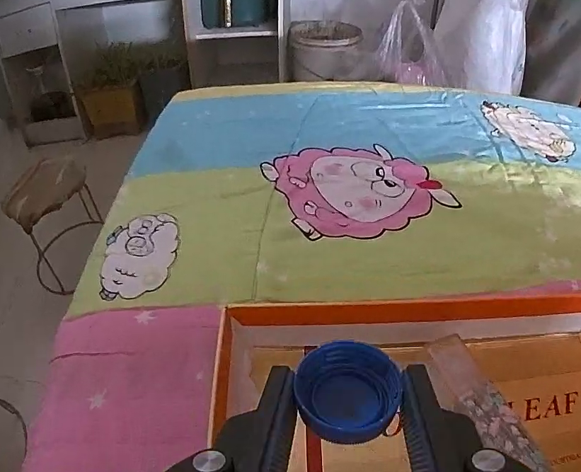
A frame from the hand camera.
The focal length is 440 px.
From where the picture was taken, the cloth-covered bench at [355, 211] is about 27.9 cm away.
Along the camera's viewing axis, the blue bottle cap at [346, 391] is 11.4 cm out.
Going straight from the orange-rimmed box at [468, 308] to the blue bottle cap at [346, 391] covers 9.6 cm.
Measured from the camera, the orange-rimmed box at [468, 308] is 18.3 cm away.
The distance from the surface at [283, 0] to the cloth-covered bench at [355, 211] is 130.5 cm.
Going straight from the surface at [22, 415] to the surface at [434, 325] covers 103.0 cm.
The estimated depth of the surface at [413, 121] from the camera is 36.4 cm.
